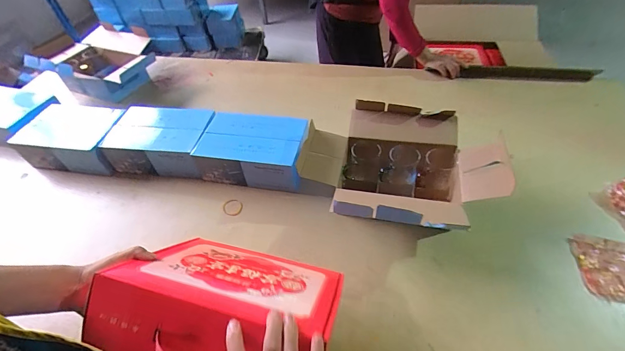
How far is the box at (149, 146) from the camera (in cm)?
99.8
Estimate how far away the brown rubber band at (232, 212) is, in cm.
88.9
